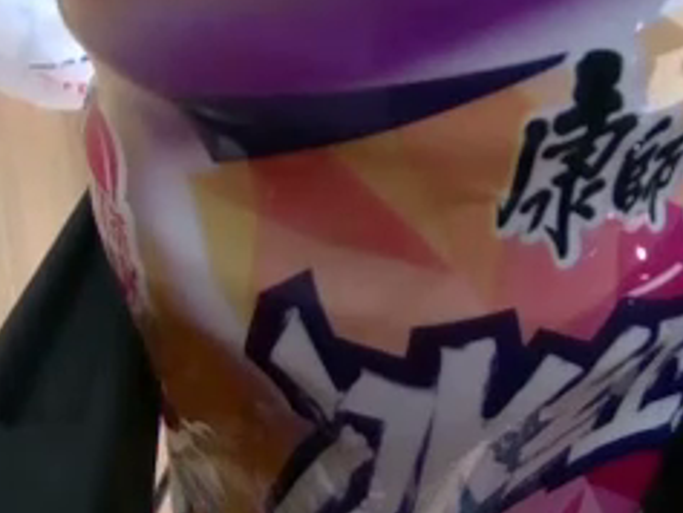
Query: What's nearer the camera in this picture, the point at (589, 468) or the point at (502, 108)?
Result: the point at (502, 108)
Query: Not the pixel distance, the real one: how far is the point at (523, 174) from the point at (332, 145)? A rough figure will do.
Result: about 13mm
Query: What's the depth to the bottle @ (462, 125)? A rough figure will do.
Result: about 64mm
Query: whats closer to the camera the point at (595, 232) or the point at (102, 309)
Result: the point at (595, 232)
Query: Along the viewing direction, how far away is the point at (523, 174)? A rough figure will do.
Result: about 66mm
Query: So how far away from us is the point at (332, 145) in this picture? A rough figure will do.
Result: about 66mm
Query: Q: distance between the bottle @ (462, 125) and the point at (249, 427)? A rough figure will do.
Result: about 34mm
